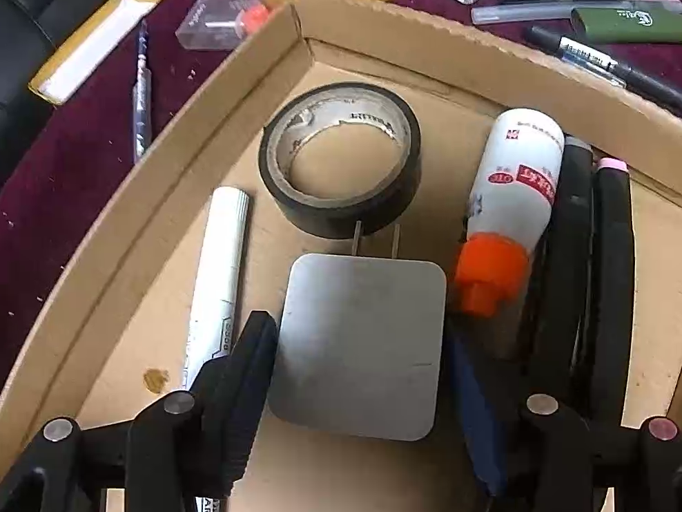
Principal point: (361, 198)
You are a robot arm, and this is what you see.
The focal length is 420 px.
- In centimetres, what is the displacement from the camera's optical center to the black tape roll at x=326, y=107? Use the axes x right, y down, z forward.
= (-1.2, -4.0, 16.3)
